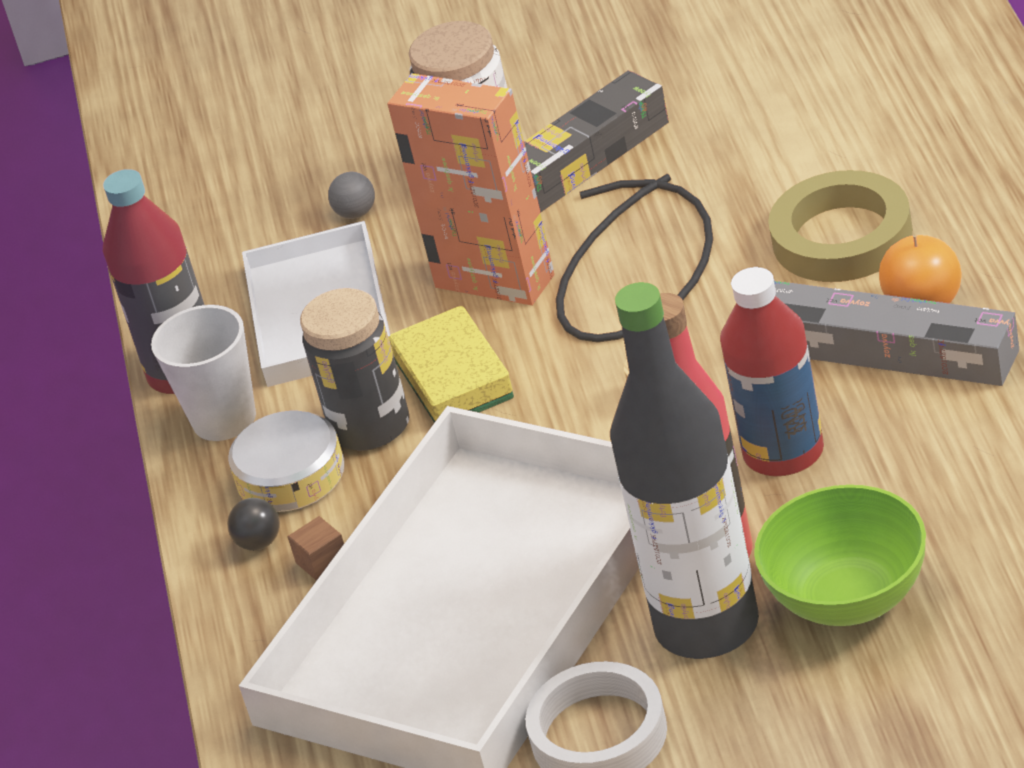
### Compare point 38,229 with the tray at 454,599: which one is closer to the camera?
(A) point 38,229
(B) the tray at 454,599
B

### what is distance of the ball at 253,524 to the camera
(A) 2.51 m
(B) 0.82 m
(C) 1.43 m
A

### Could you estimate how far point 811,96 is from the camera?
(A) 5.66 m
(B) 2.84 m
(C) 4.01 m
B

